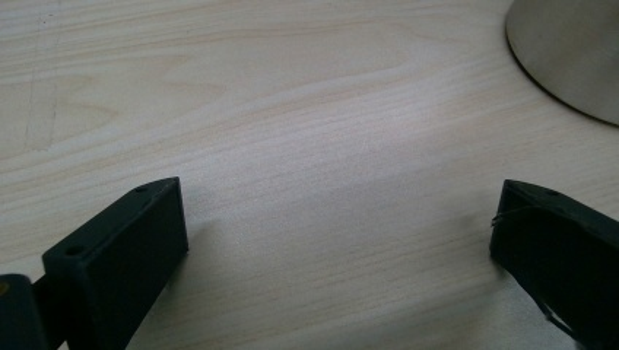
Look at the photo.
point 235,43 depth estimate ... 5.5 inches
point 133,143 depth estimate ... 4.5 inches
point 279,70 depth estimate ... 5.2 inches
